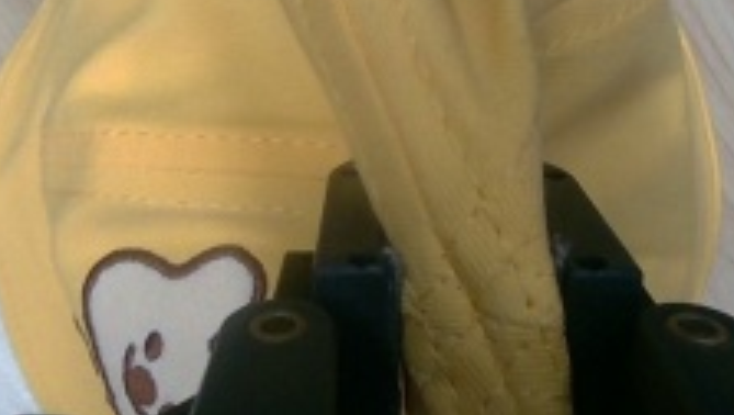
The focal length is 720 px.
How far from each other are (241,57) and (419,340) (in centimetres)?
6.1

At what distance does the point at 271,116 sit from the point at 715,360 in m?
0.076

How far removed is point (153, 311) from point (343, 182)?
4.0cm

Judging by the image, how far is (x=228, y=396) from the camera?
6.3cm

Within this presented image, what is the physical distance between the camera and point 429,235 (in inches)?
3.23

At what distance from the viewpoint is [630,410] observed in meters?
0.077

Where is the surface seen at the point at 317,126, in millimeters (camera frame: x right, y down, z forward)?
(-8, -13, 117)

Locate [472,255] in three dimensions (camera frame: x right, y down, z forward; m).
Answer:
(0.012, 0.005, 0.081)

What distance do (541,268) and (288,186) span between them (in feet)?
0.160

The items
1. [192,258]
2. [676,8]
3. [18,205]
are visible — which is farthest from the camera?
[676,8]

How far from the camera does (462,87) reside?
3.30 inches

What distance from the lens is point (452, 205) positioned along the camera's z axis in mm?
81

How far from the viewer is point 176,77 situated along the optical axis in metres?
0.122

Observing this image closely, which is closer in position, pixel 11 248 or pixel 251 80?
pixel 251 80

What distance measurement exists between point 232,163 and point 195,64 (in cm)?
1.9

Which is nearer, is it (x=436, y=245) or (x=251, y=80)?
(x=436, y=245)

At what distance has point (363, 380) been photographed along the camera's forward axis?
0.265ft

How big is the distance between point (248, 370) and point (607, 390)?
0.133 ft

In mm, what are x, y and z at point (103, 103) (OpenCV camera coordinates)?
(-46, -18, 126)

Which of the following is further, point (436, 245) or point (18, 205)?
point (18, 205)

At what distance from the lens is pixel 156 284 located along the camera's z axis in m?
0.116

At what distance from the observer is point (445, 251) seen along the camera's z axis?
0.082m

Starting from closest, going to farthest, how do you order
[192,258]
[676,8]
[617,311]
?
1. [617,311]
2. [192,258]
3. [676,8]
